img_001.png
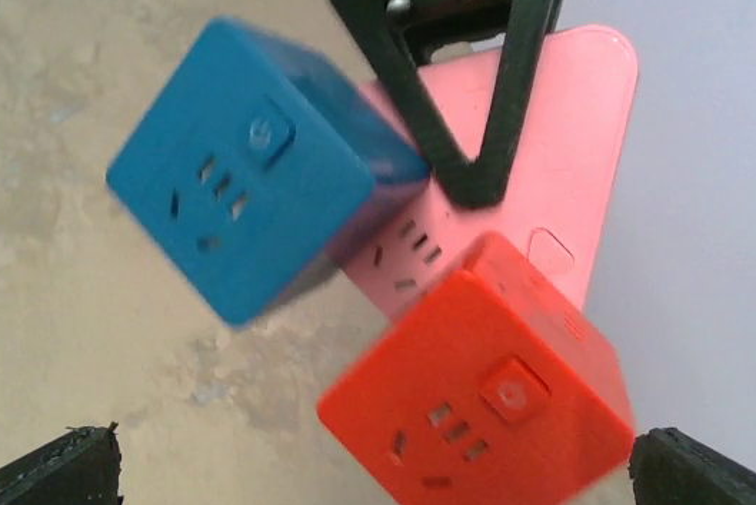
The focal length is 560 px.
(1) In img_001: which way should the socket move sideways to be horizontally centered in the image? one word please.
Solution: left
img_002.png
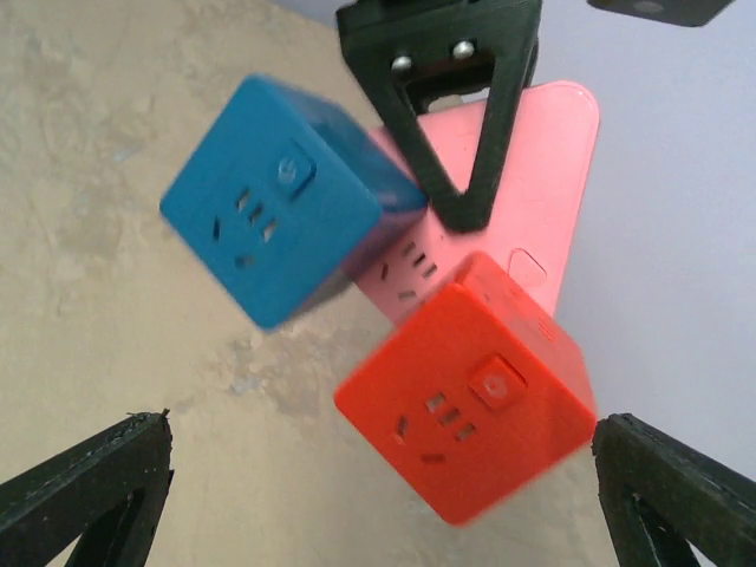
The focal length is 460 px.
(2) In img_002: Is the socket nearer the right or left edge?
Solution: right
